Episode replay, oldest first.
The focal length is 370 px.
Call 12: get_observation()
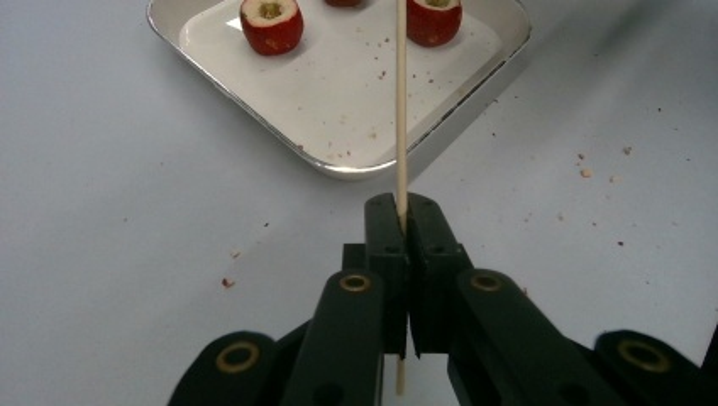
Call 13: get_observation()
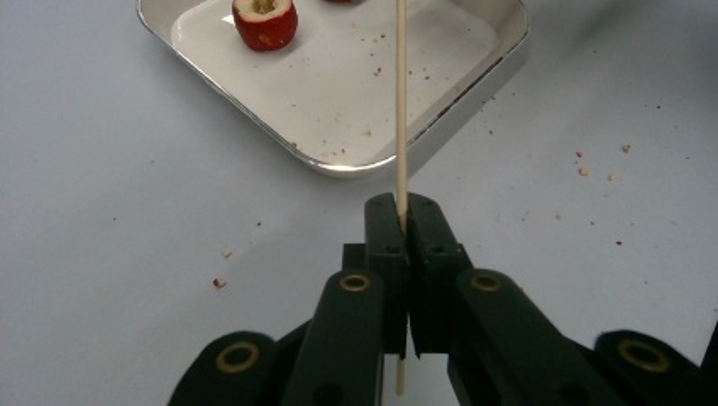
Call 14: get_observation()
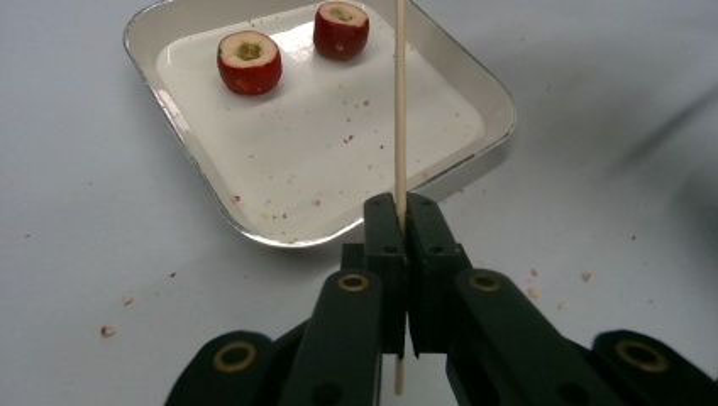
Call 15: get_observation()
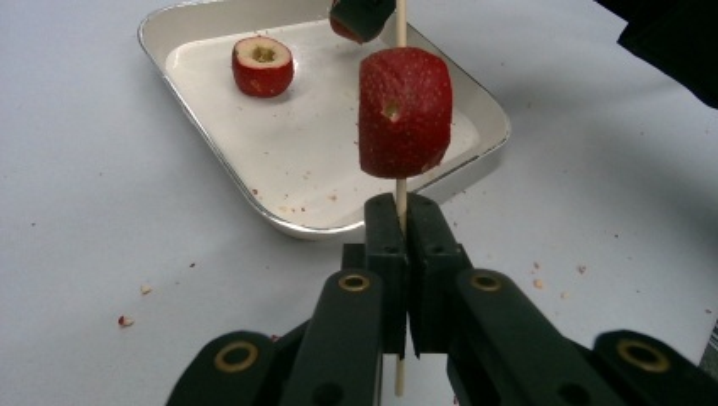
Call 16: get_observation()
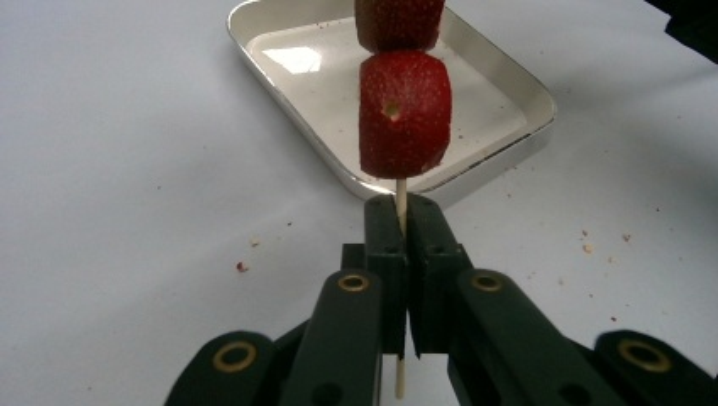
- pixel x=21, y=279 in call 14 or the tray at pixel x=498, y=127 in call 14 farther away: The tray at pixel x=498, y=127 in call 14.
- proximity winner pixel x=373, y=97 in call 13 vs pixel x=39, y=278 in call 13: Pixel x=39, y=278 in call 13.
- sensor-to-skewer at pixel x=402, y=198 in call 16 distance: 9.0 cm.
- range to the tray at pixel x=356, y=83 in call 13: 17.4 cm.
